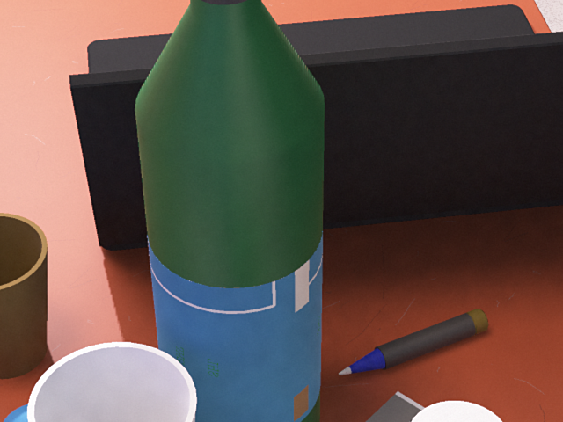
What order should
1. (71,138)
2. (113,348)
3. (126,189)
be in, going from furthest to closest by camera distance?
(71,138), (126,189), (113,348)

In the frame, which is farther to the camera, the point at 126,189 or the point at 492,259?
the point at 492,259

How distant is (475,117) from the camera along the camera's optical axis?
0.789m

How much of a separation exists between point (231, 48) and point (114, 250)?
33.6cm

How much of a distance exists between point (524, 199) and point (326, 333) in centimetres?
17.5

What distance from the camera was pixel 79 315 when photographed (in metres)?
0.855

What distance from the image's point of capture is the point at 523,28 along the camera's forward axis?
3.525 feet

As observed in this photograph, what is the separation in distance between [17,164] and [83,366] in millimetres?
319

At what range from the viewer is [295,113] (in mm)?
608

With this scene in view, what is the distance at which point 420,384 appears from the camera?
0.809m

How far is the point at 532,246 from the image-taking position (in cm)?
90.0

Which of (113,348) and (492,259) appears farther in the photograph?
(492,259)

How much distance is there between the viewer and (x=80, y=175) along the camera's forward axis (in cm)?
96.0

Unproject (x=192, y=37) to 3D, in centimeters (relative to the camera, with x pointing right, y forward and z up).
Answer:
(-3.9, 59.3, 7.6)

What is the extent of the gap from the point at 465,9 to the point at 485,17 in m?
0.019

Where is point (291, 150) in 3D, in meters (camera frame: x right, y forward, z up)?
(0.005, 0.609, 0.027)

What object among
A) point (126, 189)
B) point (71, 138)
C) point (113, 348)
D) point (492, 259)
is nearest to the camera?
point (113, 348)

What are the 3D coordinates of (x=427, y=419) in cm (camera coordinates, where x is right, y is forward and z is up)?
(4.3, 39.8, -6.1)

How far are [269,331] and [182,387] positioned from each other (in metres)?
0.051

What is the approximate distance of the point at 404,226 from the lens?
91.6cm

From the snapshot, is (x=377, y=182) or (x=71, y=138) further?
(x=71, y=138)

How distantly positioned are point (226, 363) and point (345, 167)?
0.190 metres

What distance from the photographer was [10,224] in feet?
2.638
